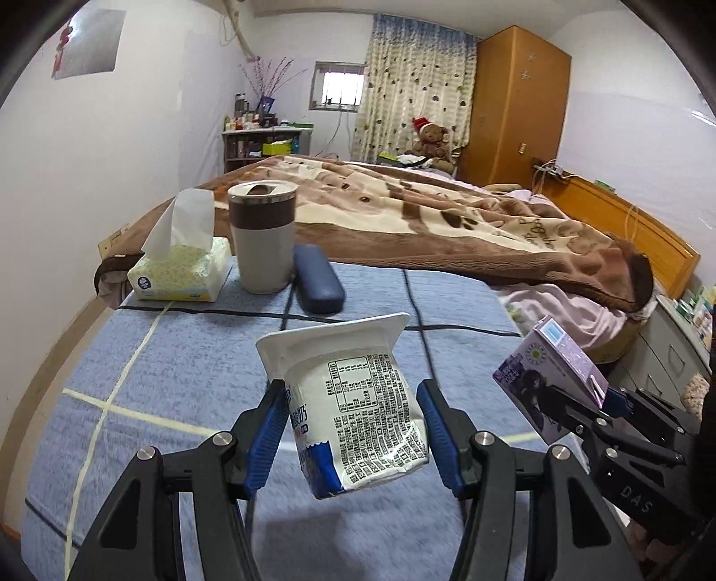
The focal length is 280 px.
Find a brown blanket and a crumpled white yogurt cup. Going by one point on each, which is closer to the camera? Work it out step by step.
Brown blanket: pixel (448, 228), depth ≈ 80.1 cm
Crumpled white yogurt cup: pixel (354, 402), depth ≈ 9.2 cm
Compare the depths: 9.2 < 80.1
Closer: crumpled white yogurt cup
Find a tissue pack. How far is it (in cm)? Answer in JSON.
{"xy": [179, 268], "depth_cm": 28.7}
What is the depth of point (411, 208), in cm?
85.5
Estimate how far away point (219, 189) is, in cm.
77.3
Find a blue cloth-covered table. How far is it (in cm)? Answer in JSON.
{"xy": [179, 371], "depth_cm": 23.2}
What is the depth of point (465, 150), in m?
2.100
